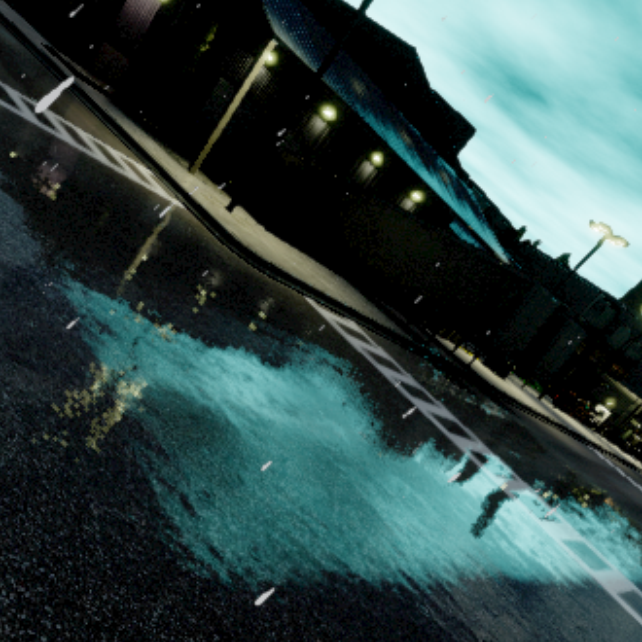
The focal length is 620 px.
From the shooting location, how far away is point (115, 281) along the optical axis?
28.4 ft

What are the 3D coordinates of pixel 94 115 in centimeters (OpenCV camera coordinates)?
(-813, -714, 2243)

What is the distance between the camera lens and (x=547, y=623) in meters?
8.42

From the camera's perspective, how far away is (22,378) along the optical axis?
489 centimetres

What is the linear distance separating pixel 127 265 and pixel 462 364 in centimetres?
2346

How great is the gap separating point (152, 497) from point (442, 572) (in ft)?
14.0

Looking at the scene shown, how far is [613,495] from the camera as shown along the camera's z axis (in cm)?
2840

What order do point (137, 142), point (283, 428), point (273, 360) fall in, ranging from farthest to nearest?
1. point (137, 142)
2. point (273, 360)
3. point (283, 428)

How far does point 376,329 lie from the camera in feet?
74.3

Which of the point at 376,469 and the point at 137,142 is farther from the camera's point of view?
the point at 137,142

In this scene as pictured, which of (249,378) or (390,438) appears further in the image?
(390,438)

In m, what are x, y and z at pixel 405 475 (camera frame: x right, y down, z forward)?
(1.31, 2.51, 9.94)

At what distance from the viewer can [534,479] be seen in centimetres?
1790

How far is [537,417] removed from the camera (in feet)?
120

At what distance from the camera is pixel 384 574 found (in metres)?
6.33

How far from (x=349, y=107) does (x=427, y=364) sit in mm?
10740

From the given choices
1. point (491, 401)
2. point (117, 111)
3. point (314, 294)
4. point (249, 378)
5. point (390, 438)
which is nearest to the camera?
point (249, 378)

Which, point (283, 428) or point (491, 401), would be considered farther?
point (491, 401)

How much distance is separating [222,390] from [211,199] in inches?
585

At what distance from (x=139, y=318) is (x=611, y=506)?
22.1 m

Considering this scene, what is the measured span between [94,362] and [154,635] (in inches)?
128

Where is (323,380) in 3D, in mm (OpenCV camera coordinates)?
(10, 1169, 11720)

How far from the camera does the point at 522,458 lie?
65.4 ft
